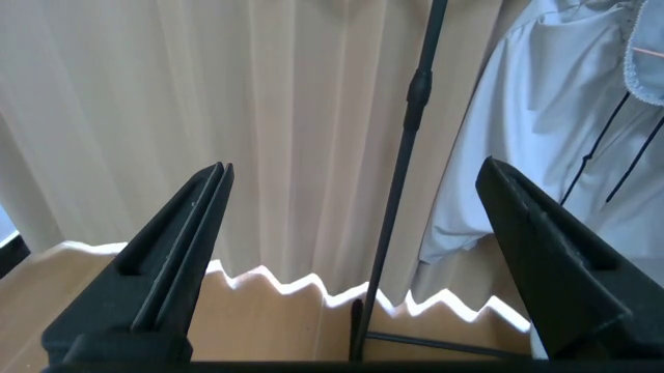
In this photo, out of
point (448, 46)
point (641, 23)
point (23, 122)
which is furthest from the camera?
point (23, 122)

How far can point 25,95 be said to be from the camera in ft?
2.886

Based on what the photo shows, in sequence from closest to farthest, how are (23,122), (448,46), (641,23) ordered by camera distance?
(641,23)
(448,46)
(23,122)

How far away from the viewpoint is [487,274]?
3.507 feet

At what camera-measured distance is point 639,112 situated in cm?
53.0

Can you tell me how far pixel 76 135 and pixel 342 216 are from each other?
0.780 m

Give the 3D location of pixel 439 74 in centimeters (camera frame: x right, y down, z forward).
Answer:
(24.6, -24.8, 73.8)

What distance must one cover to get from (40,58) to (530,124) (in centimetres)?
110.9

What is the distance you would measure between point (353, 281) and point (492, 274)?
44.4cm

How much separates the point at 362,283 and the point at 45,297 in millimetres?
1036

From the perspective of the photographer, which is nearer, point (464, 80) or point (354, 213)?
point (464, 80)

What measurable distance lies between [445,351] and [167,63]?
1.122m

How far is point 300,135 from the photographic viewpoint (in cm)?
86.8

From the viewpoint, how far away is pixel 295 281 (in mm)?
1194

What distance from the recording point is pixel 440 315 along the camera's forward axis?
1.148 meters

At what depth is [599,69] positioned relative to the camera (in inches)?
22.22

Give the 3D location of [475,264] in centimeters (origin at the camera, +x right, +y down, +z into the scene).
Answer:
(46.8, 24.3, 106.0)

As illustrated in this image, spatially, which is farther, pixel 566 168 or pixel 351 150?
pixel 351 150

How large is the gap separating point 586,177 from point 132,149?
1.076 meters

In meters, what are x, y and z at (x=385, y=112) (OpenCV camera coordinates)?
(0.137, -0.176, 0.794)

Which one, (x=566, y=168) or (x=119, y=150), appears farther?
(x=119, y=150)

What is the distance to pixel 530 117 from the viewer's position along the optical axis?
66.0 centimetres

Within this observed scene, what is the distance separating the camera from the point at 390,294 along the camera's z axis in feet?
3.769
